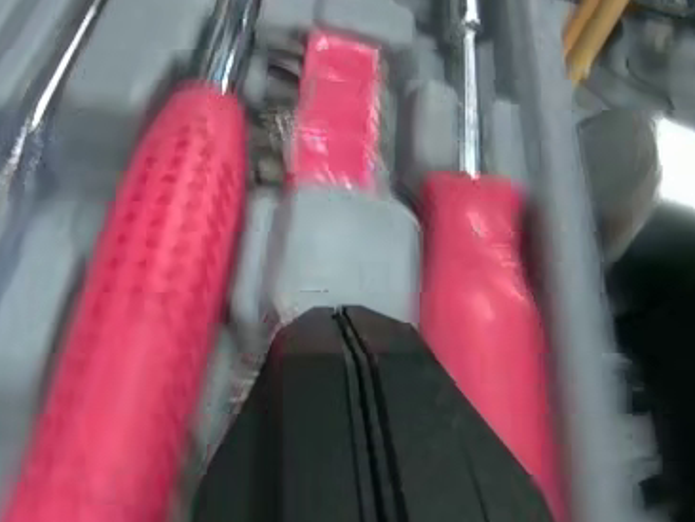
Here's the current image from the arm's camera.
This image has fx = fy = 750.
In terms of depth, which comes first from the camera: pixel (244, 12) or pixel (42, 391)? I'd say pixel (42, 391).
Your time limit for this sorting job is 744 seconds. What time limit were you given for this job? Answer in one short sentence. The time limit is 744 seconds.
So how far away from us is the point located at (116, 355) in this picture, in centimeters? 10.4 cm, roughly.
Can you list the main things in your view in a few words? Pinkish-red tool handles, shiny metal shafts, grey molded tray
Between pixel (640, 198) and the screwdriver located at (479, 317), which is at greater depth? Pixel (640, 198).
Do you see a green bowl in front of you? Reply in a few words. No, no green bowl.
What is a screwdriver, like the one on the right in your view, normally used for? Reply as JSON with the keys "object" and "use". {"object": "screwdriver", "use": "turning screws to tighten or loosen them"}
